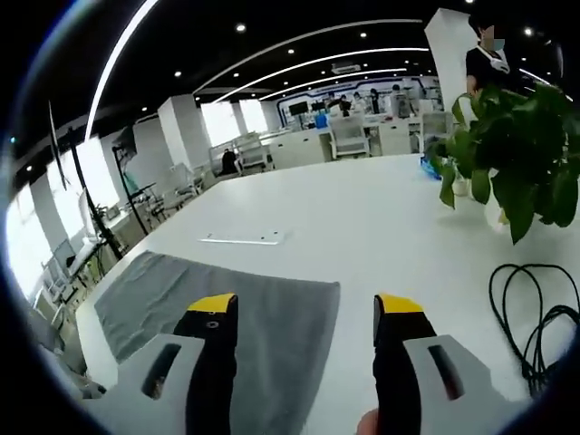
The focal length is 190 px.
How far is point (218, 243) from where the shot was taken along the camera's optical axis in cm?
47.8

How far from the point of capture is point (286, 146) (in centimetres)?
270.9

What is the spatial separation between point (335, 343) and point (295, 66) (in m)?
5.776

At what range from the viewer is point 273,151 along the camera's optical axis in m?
2.840

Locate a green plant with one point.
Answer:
[517, 154]

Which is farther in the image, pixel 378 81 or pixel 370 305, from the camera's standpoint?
pixel 378 81

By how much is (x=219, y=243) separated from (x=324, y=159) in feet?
7.731

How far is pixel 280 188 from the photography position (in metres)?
0.745

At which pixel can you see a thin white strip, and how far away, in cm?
[240,240], 46.5 cm

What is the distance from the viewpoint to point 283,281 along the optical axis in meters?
0.311

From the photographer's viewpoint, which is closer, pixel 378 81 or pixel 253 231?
pixel 253 231

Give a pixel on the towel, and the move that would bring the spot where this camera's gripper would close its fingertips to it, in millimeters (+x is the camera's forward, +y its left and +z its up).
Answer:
[181, 290], offset (205, 267, -115)

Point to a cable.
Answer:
(535,317)

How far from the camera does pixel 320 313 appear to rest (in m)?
0.240

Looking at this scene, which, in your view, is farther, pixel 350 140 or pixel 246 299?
pixel 350 140

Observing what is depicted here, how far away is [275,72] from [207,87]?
6.465 ft

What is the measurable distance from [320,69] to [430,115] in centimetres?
454.3

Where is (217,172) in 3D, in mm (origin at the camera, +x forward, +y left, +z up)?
(2915, 1347, 644)

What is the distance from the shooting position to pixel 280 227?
47.7 cm

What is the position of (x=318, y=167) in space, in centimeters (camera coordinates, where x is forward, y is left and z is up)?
(87.1, -8.5, 20.6)

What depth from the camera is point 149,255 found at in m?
0.515
